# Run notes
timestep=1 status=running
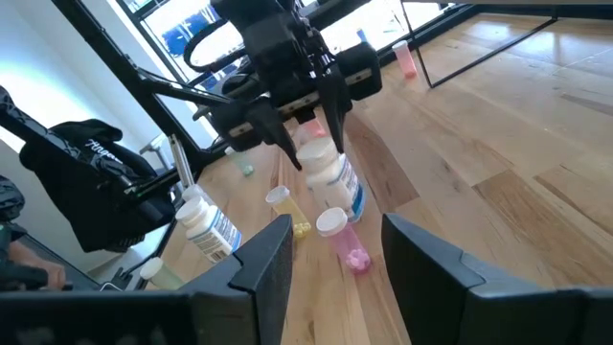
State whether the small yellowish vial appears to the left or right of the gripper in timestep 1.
left
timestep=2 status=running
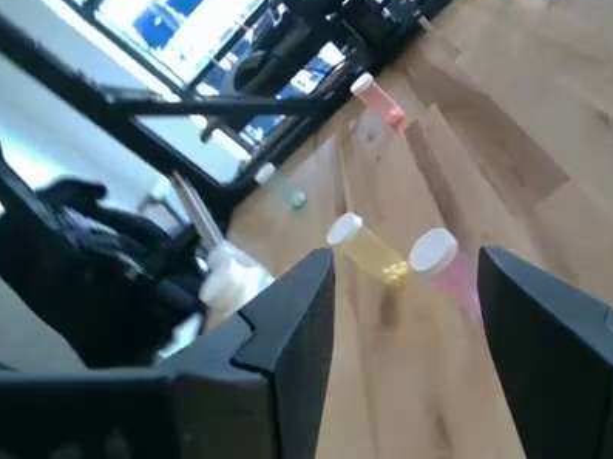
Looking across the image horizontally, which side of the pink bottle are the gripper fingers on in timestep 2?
right
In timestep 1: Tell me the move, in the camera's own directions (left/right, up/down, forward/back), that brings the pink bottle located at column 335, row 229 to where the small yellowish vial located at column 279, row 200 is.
54 millimetres to the left, 16 millimetres up and 82 millimetres forward
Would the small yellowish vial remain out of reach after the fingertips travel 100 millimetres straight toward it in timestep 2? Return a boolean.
true
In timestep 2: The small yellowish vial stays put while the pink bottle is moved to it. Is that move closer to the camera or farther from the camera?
closer
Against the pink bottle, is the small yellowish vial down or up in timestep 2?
down
